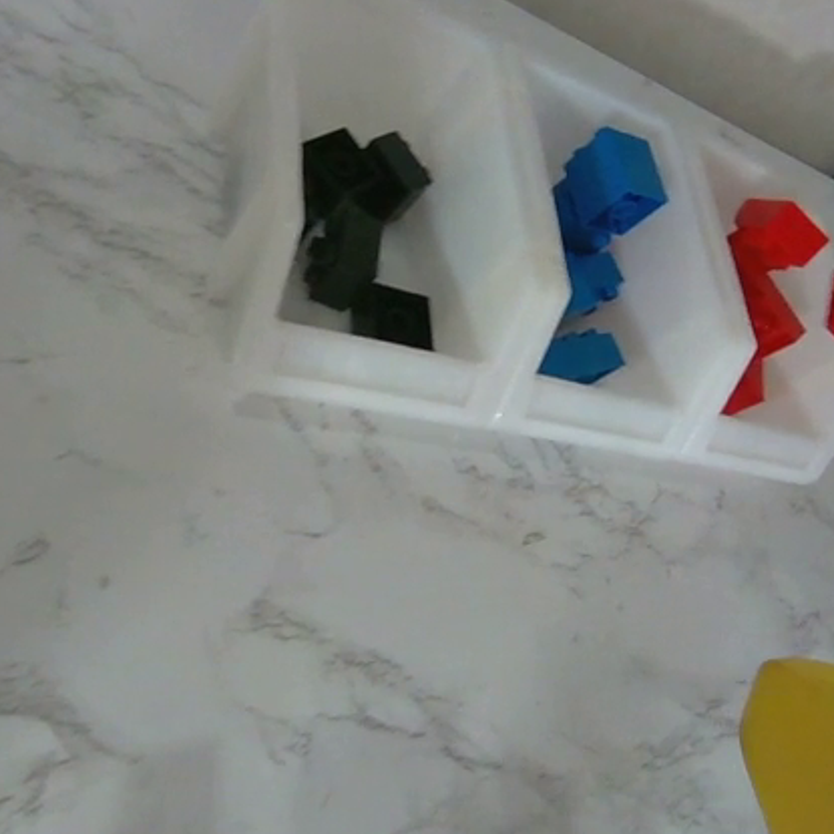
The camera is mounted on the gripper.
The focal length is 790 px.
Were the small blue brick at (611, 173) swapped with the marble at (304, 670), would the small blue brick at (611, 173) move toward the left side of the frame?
yes
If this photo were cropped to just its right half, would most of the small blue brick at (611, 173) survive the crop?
yes
